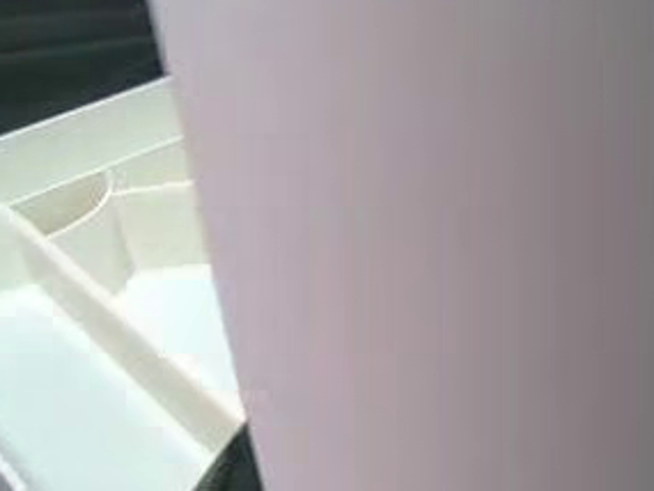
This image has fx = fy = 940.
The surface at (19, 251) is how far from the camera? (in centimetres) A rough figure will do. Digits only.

34

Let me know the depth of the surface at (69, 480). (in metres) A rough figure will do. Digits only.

0.26

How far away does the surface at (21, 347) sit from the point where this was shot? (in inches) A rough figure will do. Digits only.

12

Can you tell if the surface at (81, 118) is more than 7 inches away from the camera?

yes

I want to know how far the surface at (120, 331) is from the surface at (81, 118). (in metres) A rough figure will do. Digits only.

0.13

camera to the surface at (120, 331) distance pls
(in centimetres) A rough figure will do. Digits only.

30

